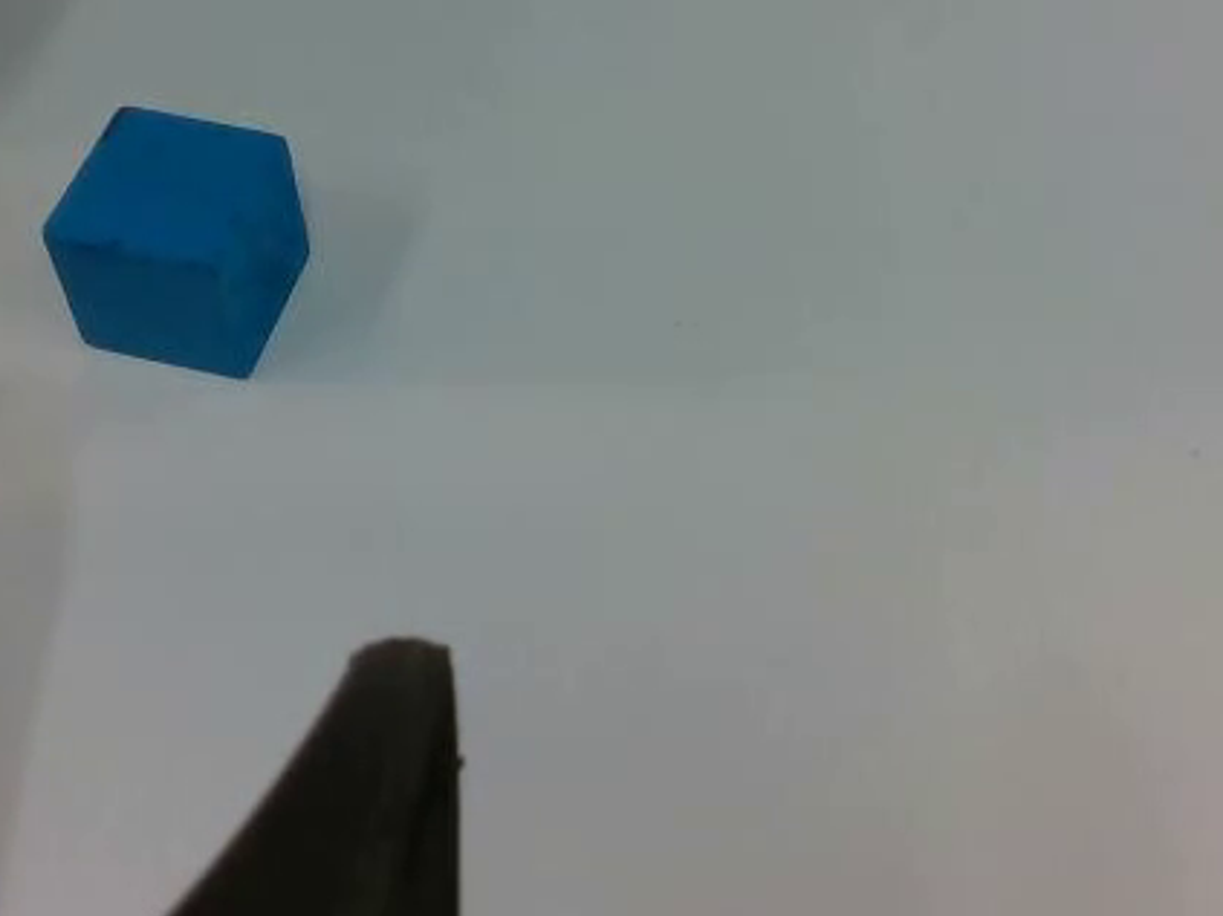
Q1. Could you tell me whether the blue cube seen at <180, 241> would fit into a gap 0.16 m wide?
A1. Yes

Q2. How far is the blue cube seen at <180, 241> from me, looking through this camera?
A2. About 449 mm

